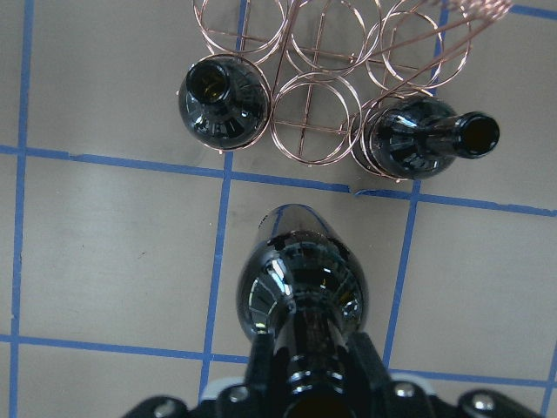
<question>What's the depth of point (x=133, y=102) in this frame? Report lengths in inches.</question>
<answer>Roughly 18.8 in.</answer>
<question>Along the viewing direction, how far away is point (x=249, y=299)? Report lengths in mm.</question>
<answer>The depth is 208 mm.</answer>
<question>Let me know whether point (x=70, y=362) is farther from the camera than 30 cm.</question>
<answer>Yes.</answer>
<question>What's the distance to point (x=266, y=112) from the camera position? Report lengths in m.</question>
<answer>0.350 m or so.</answer>
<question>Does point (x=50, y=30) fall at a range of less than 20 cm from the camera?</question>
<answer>No.</answer>
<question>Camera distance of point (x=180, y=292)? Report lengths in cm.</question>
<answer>Approximately 51.4 cm.</answer>
